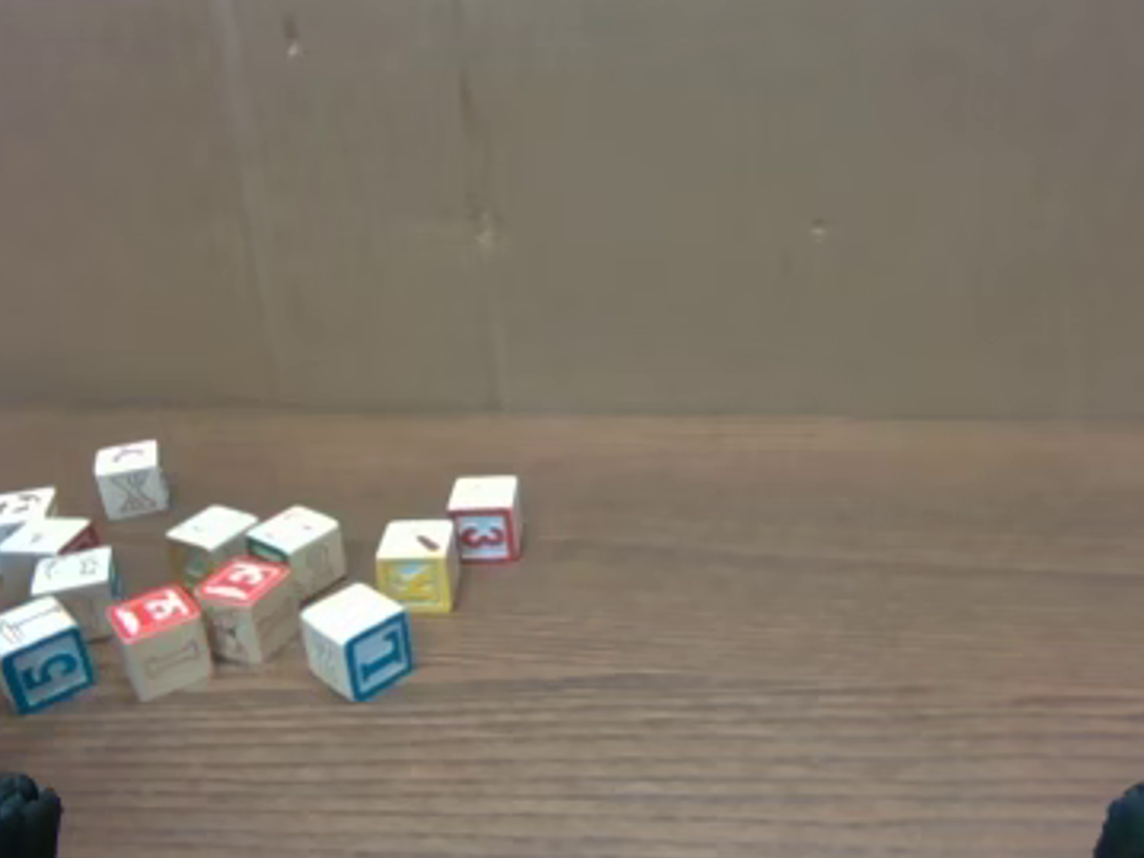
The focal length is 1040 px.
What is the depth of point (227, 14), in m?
0.569
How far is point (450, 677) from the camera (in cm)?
41.1
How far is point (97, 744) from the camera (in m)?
0.386
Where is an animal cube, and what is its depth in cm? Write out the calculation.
Location: (355, 623)
Endpoints: (310, 666), (406, 618)
Apparent size = sqrt((406 - 310)^2 + (666 - 618)^2) = 107 px
Physical size ≈ 4.3 cm
Distance from the camera = focal length * physical size / apparent size = 1040 * 4.3 / 107 = 41.8 cm
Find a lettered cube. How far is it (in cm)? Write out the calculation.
Location: (243, 591)
Endpoints: (236, 559), (268, 659)
Apparent size = sqrt((268 - 236)^2 + (659 - 559)^2) = 105 px
Physical size ≈ 4.5 cm
Distance from the camera = focal length * physical size / apparent size = 1040 * 4.5 / 105 = 44.6 cm
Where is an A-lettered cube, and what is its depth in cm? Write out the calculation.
Location: (30, 636)
Endpoints: (20, 608), (56, 700)
Apparent size = sqrt((56 - 20)^2 + (700 - 608)^2) = 99 px
Physical size ≈ 4.0 cm
Distance from the camera = focal length * physical size / apparent size = 1040 * 4.0 / 99 = 42.0 cm
